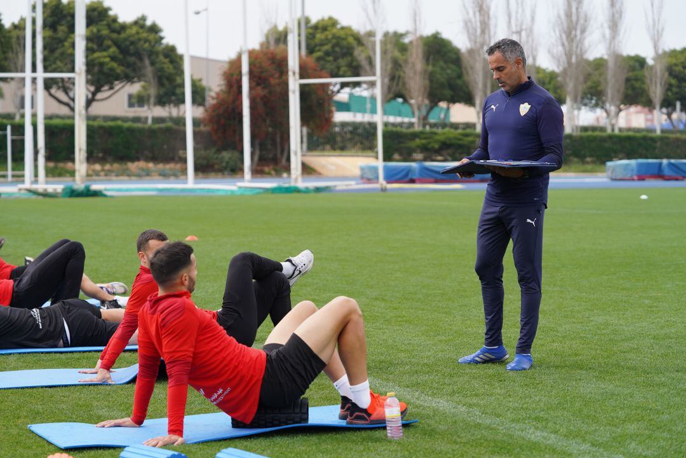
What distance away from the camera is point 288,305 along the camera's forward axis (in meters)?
5.48

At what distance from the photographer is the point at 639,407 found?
4.43 metres

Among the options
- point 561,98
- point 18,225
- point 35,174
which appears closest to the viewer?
point 18,225

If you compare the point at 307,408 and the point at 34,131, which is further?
the point at 34,131

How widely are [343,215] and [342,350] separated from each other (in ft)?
48.6

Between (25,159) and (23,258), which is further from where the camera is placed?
(25,159)

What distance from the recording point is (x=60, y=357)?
19.2 ft

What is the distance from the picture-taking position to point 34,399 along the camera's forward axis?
15.5 feet

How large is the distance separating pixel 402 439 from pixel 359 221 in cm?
1343

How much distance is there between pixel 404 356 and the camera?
573cm

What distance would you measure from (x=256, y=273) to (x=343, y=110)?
6420 cm

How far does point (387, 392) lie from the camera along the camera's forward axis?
4.84m

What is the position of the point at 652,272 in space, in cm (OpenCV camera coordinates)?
(349, 49, 962)

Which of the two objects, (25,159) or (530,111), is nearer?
(530,111)

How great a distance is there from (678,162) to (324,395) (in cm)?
3777

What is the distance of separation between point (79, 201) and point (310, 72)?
21736mm

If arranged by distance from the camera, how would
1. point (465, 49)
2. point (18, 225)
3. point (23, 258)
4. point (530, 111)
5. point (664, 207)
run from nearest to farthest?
point (530, 111) < point (23, 258) < point (18, 225) < point (664, 207) < point (465, 49)

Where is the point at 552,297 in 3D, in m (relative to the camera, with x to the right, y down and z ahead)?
(2.00, 0.65, 8.12)

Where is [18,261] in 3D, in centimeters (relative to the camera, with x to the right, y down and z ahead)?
(-418, 41, 1097)

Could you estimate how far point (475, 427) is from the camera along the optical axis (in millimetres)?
4113

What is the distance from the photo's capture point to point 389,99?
61688 mm

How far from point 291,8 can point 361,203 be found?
440 inches

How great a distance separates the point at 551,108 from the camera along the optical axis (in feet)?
17.6
